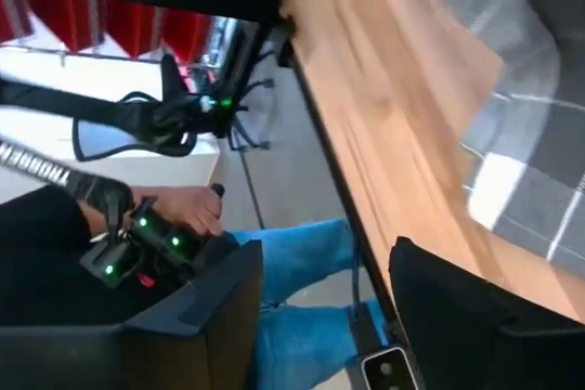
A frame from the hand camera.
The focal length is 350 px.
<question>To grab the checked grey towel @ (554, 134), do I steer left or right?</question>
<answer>right</answer>
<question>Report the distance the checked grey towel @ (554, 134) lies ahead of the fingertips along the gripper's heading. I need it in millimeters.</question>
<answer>95</answer>
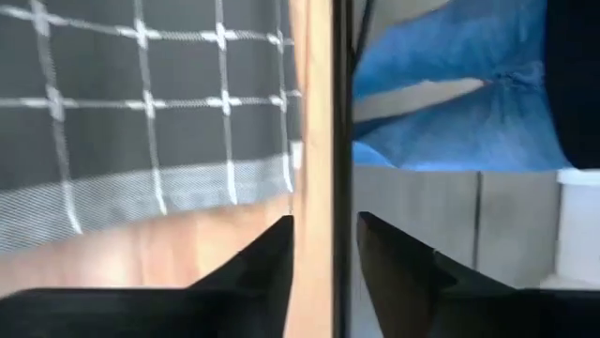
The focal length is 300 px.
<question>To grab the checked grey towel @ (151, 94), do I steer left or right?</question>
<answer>left</answer>
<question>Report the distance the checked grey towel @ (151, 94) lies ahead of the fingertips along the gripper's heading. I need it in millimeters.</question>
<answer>50</answer>
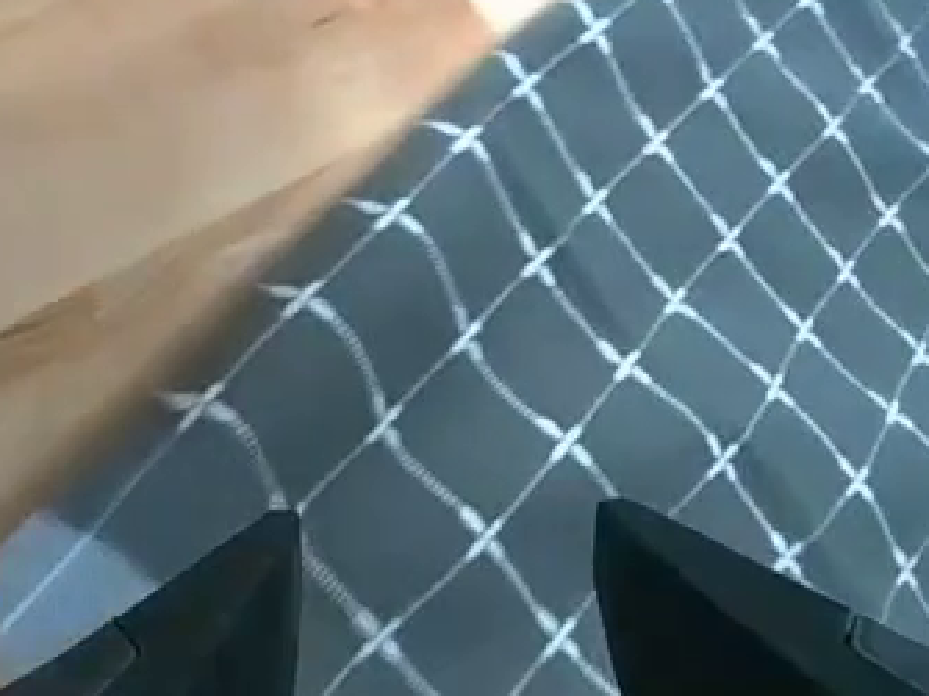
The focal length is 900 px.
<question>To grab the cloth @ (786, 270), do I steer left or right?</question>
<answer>right</answer>
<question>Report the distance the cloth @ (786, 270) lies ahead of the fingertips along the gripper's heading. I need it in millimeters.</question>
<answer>164</answer>
